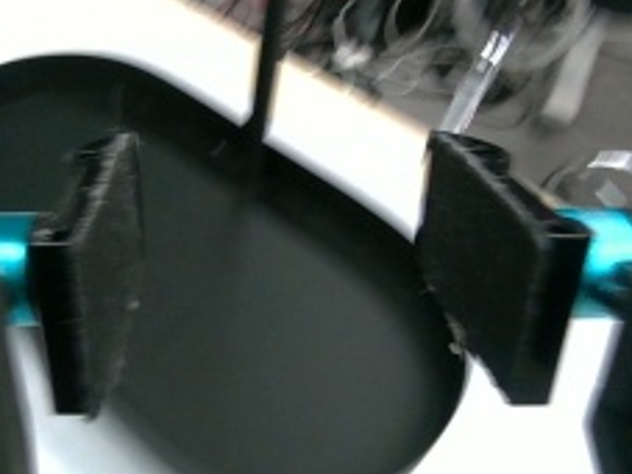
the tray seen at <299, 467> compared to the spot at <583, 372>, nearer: the tray seen at <299, 467>
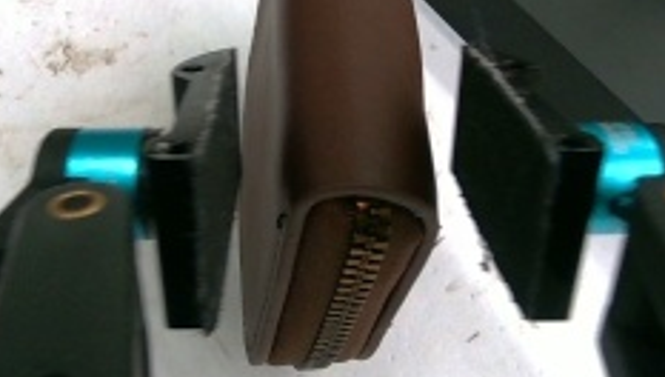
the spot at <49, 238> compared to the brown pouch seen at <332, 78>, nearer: the spot at <49, 238>
